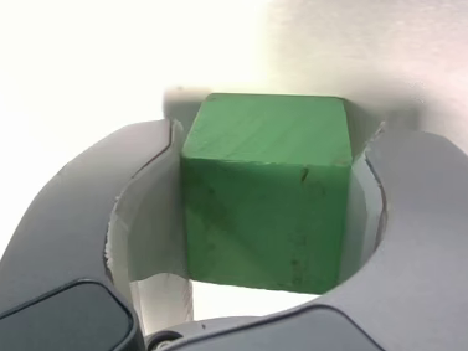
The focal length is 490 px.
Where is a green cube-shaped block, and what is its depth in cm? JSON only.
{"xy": [266, 158], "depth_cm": 11.2}
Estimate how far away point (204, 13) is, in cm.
13.4
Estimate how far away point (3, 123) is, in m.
0.17
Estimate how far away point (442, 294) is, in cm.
6.3
